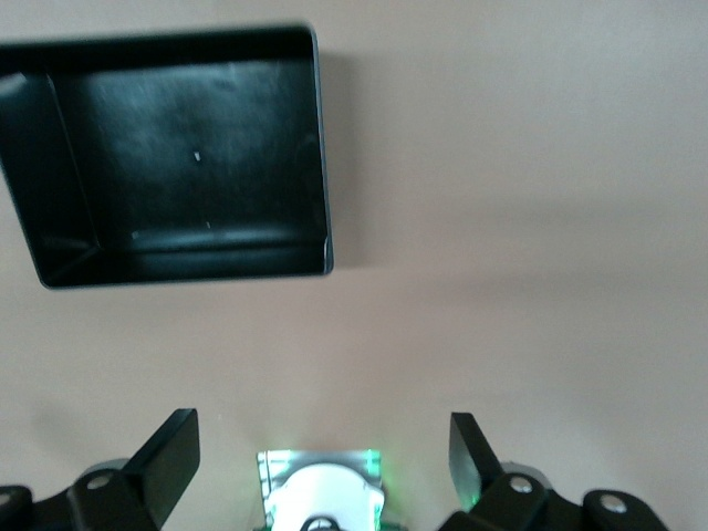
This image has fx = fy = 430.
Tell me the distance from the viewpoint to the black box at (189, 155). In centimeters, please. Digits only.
51
